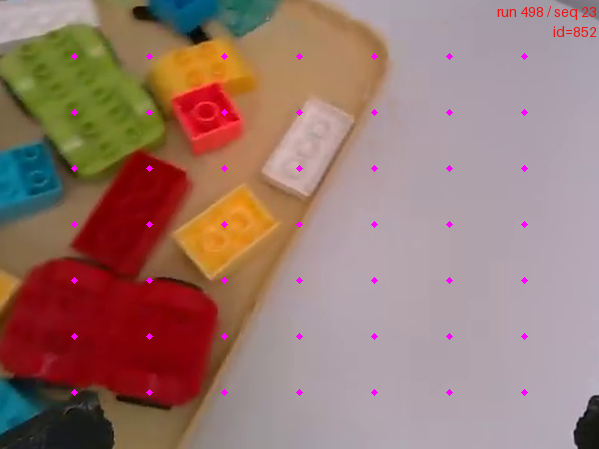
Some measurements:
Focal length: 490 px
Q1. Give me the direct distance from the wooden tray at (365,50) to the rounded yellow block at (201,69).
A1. 117 mm

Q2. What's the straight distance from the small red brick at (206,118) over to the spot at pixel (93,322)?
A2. 134 mm

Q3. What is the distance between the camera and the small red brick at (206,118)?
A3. 302 mm

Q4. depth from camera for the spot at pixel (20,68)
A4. 297 mm

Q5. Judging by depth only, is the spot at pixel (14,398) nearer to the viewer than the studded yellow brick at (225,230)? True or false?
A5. true

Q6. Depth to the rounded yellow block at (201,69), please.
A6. 307 mm

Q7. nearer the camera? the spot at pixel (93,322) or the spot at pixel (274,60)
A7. the spot at pixel (93,322)

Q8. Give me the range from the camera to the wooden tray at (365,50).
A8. 348 mm

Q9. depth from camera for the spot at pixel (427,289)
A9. 289 mm

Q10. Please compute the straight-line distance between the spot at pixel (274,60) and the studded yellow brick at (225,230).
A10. 137 mm

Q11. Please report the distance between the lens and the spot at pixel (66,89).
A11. 293 mm

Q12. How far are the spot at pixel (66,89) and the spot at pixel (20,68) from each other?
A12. 31 mm

